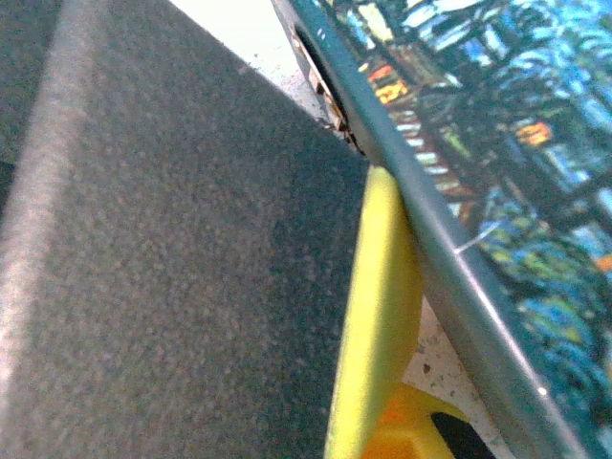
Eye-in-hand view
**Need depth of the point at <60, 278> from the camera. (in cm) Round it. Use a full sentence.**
The point at <60, 278> lies at roughly 3cm from the camera.

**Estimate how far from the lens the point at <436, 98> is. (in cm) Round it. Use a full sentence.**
The point at <436, 98> has a depth from the camera of 7cm.

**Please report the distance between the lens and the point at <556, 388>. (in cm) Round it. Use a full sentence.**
Seen from the camera, the point at <556, 388> lies at a depth of 5cm.

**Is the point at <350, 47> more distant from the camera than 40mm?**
yes

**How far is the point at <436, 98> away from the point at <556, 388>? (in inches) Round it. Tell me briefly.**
Straight-line distance, the point at <436, 98> to the point at <556, 388>: 2in.

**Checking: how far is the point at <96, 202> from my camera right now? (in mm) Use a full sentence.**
From where the picture was taken, the point at <96, 202> is about 35mm away.

